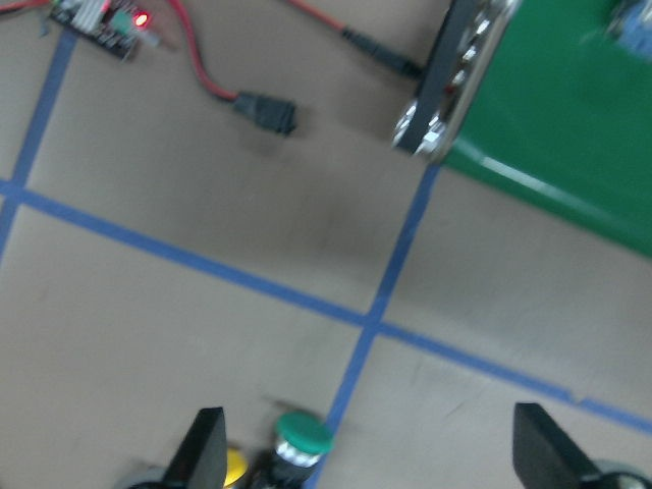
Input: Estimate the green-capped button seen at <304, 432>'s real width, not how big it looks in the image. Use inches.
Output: I'd estimate 1.4 inches.
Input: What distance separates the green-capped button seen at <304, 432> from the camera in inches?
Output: Close to 11.5 inches.
